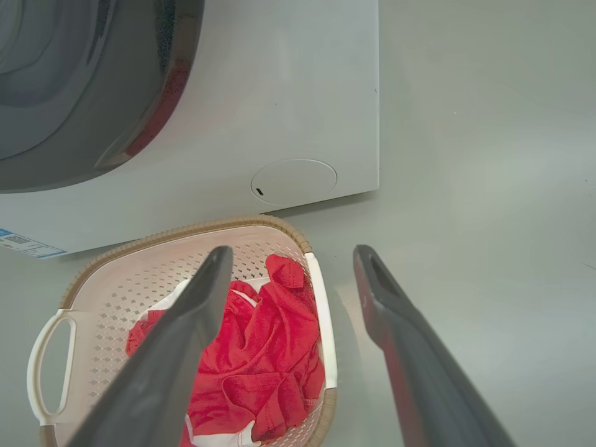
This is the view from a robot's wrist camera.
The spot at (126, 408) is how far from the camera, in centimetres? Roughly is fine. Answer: ~5 cm.
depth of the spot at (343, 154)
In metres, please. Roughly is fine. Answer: ~0.36 m.
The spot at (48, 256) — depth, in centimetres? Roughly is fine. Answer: ~52 cm.
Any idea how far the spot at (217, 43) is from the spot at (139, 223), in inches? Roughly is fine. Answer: ~12 in.
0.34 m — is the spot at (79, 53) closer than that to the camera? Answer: Yes.
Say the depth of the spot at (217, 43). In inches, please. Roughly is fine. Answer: ~9 in.
